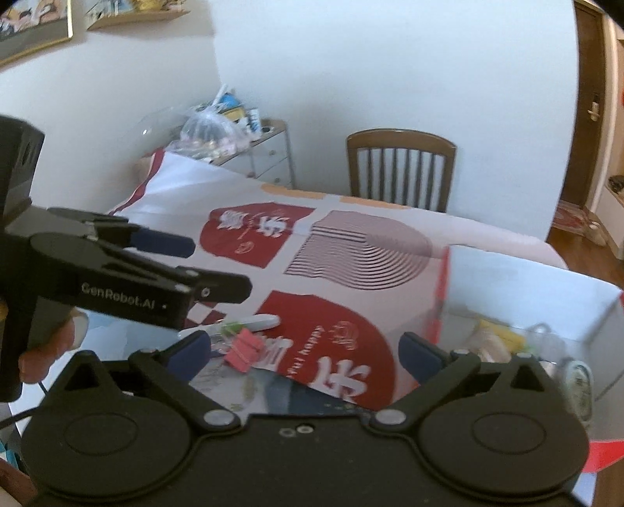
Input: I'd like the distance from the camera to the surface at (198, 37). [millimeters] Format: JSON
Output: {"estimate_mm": 980}
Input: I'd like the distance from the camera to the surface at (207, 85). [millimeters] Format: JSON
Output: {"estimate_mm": 1150}
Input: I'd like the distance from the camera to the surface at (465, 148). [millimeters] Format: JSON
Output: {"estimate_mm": 974}
